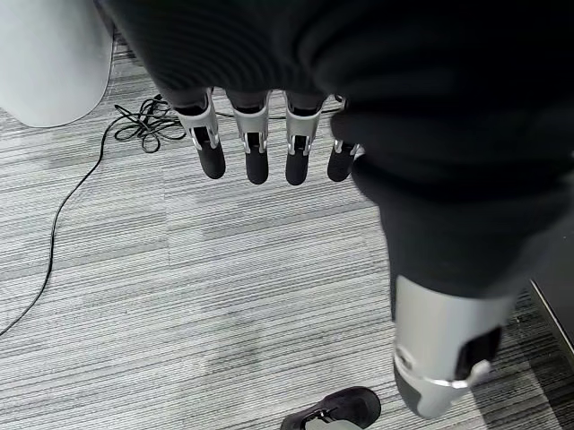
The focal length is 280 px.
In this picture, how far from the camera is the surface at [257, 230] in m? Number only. 0.661
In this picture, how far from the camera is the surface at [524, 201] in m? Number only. 0.055
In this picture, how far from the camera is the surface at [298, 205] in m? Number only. 0.695
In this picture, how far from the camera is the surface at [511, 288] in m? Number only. 0.071
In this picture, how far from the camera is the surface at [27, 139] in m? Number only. 0.793
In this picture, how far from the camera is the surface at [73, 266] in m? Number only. 0.627
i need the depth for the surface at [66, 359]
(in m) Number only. 0.539
